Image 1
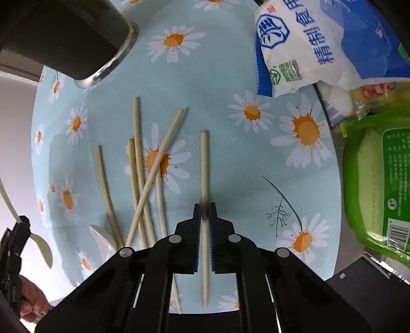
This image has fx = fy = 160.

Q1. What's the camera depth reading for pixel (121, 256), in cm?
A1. 6.2

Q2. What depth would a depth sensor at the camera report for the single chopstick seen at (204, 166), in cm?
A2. 12.8

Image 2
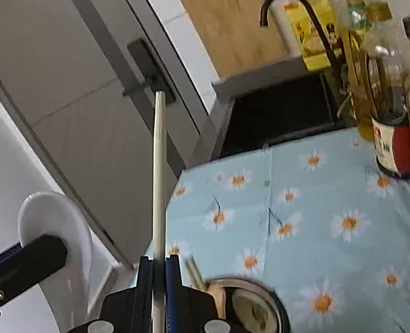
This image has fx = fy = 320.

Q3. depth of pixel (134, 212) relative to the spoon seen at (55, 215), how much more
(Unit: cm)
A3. 150.1

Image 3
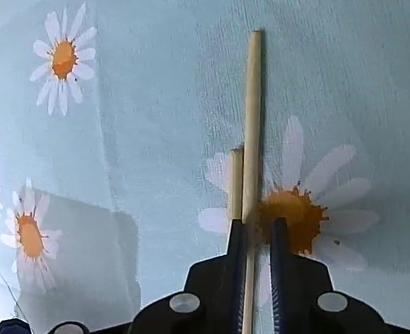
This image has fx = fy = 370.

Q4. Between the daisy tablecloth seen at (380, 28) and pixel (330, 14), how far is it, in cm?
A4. 1.8

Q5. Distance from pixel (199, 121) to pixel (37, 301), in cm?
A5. 16.3

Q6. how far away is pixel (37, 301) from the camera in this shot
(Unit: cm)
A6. 20.9

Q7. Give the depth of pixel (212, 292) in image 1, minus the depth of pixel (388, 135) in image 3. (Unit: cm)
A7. 2.7

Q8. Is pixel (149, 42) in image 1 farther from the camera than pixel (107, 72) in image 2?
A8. Nope

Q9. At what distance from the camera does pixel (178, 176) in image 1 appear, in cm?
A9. 13.1

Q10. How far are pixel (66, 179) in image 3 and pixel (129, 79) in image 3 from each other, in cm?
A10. 6.2

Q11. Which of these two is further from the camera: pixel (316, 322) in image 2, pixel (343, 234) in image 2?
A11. pixel (343, 234) in image 2

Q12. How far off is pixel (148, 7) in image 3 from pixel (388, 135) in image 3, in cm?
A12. 10.8

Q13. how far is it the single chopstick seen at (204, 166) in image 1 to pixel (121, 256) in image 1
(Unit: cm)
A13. 9.0

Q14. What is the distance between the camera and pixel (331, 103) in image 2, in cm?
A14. 80.1

